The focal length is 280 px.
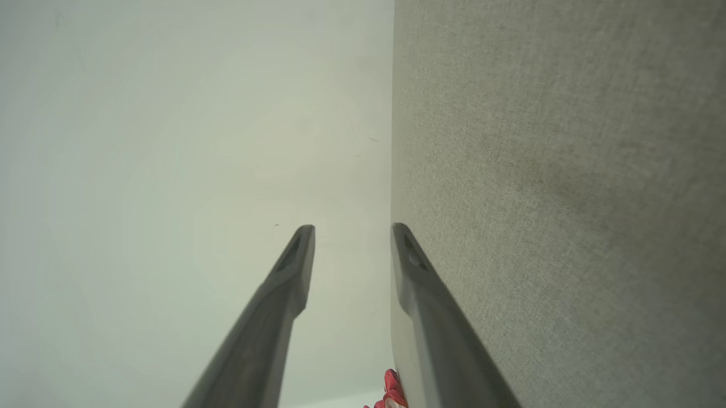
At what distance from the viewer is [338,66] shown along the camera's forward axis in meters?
0.509

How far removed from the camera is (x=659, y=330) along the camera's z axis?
0.094 metres

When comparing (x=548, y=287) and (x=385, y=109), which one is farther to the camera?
(x=385, y=109)

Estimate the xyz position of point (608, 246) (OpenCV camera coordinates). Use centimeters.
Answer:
(9.6, 0.8, 10.8)

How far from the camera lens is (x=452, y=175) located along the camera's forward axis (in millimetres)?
212

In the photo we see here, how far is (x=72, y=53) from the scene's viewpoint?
0.416 meters

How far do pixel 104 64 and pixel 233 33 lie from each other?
0.223 meters

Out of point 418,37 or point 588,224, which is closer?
point 588,224

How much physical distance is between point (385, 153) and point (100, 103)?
0.531m

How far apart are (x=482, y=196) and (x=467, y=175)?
0.021m

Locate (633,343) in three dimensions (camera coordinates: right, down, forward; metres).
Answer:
(0.104, 0.046, 0.104)

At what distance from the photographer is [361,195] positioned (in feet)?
2.046

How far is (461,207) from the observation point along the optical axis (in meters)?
0.206

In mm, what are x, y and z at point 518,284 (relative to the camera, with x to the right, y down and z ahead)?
(89, 34, 161)

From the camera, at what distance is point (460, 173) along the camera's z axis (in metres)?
0.200

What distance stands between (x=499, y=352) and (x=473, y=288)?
46 mm

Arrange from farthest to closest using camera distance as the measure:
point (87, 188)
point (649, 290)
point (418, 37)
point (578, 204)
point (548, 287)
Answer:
point (87, 188)
point (418, 37)
point (548, 287)
point (578, 204)
point (649, 290)

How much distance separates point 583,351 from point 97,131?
2.367 ft

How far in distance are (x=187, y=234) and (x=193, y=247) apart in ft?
0.103

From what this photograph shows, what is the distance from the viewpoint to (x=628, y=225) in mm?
99

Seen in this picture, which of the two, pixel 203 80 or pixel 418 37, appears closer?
pixel 418 37

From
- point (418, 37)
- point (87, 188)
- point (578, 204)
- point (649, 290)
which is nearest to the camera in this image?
point (649, 290)

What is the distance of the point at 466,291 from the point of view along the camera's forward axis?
0.218 metres
